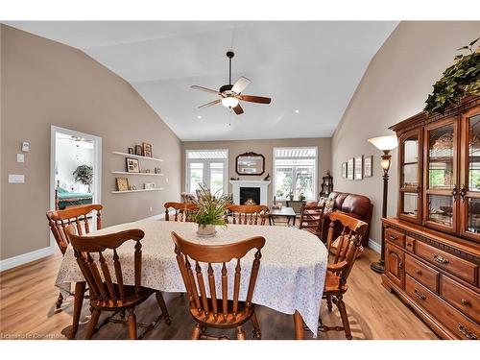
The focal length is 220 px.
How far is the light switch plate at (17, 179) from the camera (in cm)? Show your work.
Edges: (8, 179), (24, 179)
True size: about 23.0 cm
Size in pixels = 24 - 8 = 16 px
Distance = focal length * true size / size in pixels = 220 * 23.0 / 16 = 316.2 cm
